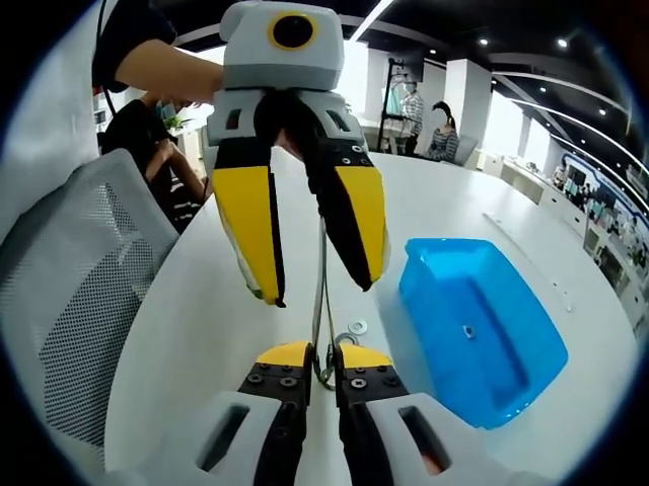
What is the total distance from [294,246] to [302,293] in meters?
0.071

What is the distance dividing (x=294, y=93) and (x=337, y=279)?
16.7 centimetres

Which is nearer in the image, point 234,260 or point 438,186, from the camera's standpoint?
point 234,260

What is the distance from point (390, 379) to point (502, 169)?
3.248 meters

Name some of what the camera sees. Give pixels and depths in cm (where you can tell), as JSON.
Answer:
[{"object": "washer", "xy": [356, 327], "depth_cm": 16.7}, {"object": "mesh chair", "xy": [61, 304]}, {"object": "thin metal tweezers", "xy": [320, 304]}]

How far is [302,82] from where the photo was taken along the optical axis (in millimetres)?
105

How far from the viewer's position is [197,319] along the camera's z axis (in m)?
0.156

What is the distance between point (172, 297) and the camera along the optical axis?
0.169 m

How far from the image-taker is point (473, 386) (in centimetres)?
8.3

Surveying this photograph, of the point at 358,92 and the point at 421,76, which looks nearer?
the point at 421,76

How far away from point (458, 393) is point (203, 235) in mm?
317

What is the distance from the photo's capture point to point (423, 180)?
0.505 m

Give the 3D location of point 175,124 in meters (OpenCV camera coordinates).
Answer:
(-2.575, -2.126, 2.547)

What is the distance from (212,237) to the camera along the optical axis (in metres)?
0.252

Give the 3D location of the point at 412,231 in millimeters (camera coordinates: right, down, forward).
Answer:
(125, -23, 292)

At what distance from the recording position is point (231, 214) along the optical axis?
0.063 metres

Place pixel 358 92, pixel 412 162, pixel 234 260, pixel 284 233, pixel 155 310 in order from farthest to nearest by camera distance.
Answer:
pixel 358 92 → pixel 412 162 → pixel 284 233 → pixel 234 260 → pixel 155 310

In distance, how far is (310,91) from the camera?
0.367 ft
